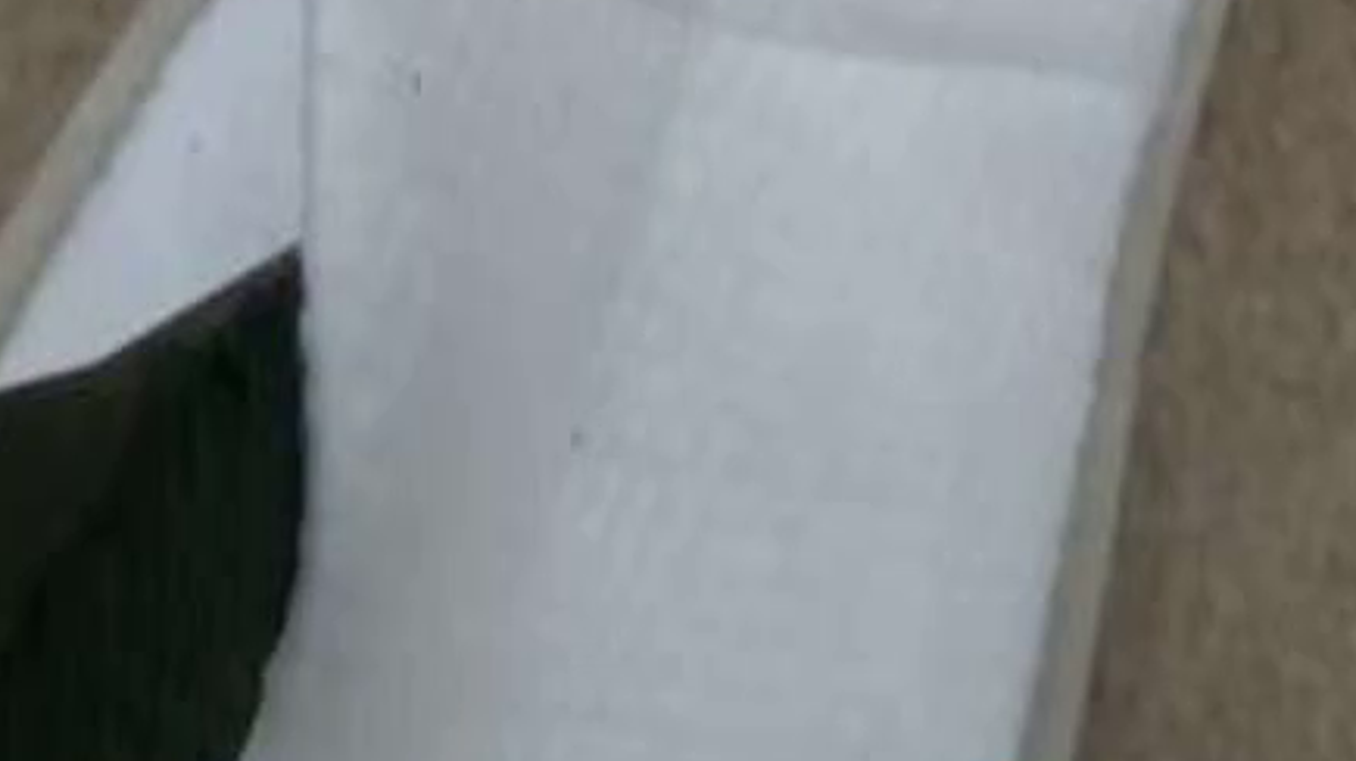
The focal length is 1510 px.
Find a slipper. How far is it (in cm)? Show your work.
Position in the image: (699, 23)
Opposite edges: (87, 95), (1129, 387)
Size in pixels = √((1129 - 87)² + (387 - 95)²) = 1082 px
Real size ≈ 11.5 cm
Distance = focal length × real size / size in pixels = 1510 × 11.5 / 1082 = 16.0 cm
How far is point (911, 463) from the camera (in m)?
0.15
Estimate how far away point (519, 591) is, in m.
0.14
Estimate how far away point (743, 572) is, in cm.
14.7
